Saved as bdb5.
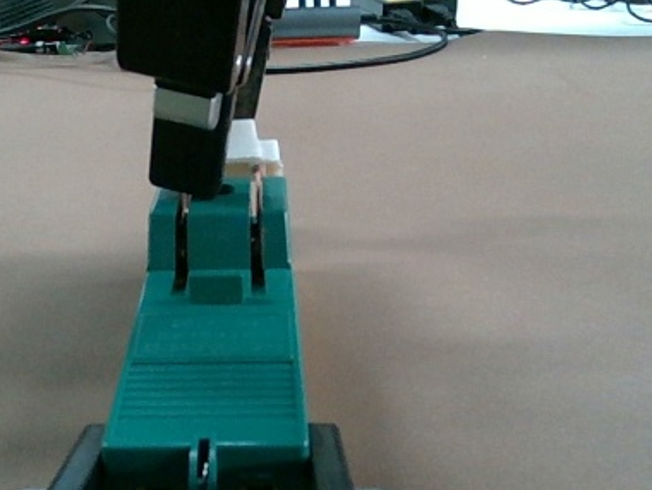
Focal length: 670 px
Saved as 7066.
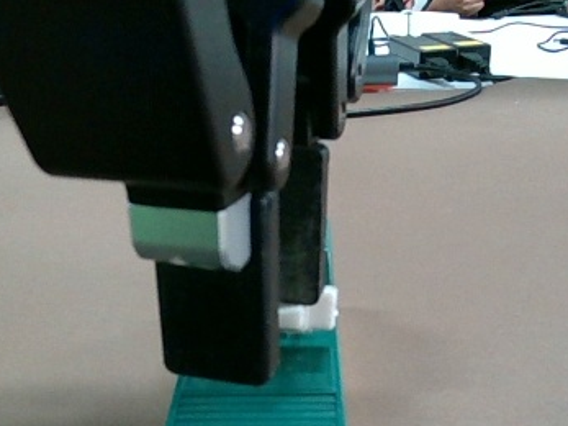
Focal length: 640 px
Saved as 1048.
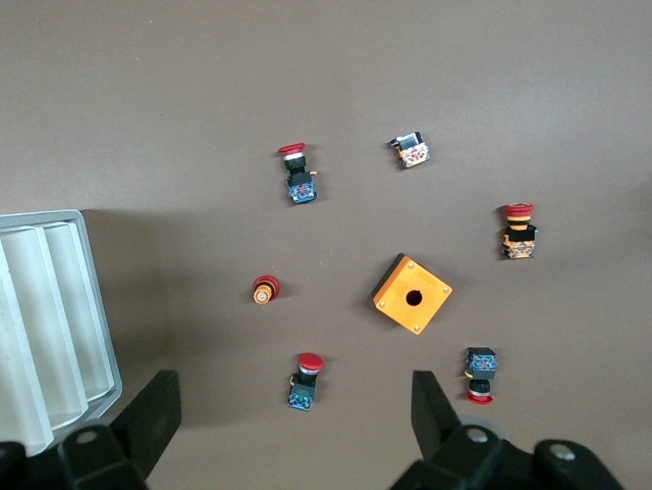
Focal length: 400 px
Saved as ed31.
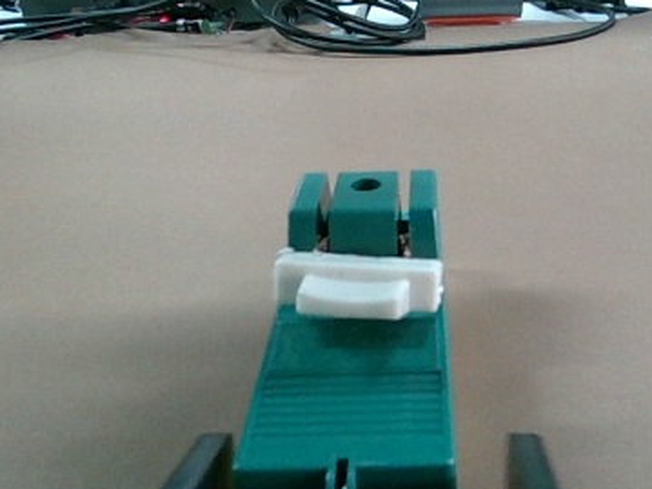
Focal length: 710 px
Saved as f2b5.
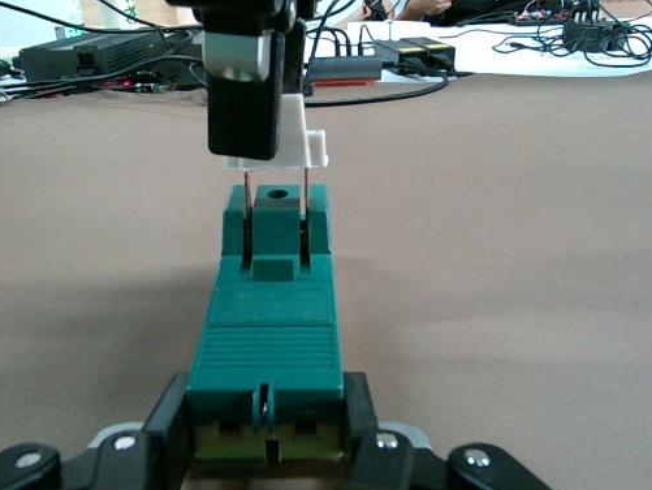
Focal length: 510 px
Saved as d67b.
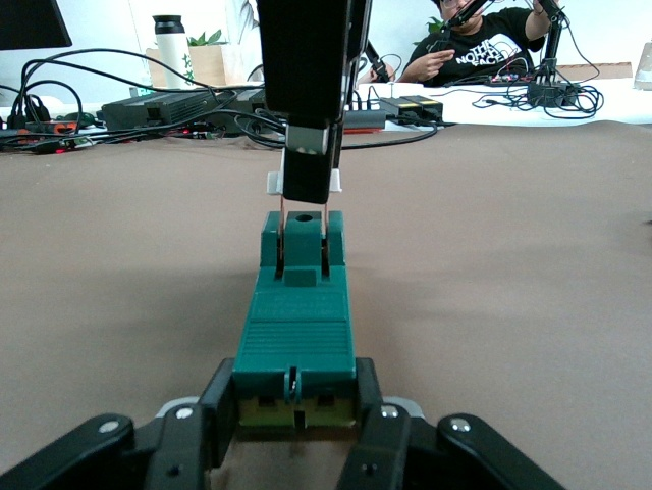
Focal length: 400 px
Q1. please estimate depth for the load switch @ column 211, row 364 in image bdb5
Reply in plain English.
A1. About 155 millimetres from the camera.

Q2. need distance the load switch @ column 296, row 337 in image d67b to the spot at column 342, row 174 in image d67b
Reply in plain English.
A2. About 309 millimetres.

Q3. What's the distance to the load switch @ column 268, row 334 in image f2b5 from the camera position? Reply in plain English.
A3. Approximately 154 millimetres.

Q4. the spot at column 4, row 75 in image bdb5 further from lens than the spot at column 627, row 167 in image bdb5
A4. Yes

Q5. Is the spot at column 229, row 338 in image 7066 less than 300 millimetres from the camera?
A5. Yes

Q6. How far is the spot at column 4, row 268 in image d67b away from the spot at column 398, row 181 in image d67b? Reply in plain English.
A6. Roughly 340 millimetres in a straight line.

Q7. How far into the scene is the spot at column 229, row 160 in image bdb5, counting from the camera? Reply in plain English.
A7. Around 211 millimetres.

